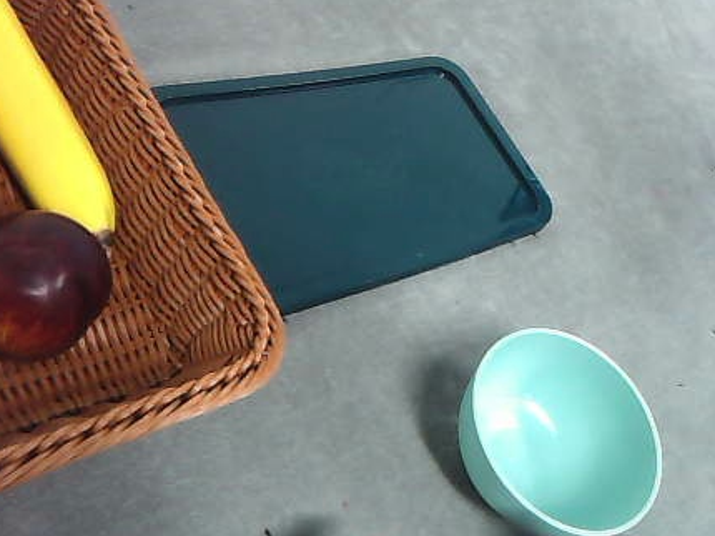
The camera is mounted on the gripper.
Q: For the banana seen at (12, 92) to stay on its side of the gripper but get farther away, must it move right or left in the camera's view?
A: Left.
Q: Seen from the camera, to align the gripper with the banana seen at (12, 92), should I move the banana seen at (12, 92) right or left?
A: Right.
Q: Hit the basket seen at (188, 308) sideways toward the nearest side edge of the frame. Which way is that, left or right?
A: Left.
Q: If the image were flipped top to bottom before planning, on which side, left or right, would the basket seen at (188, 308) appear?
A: Left.
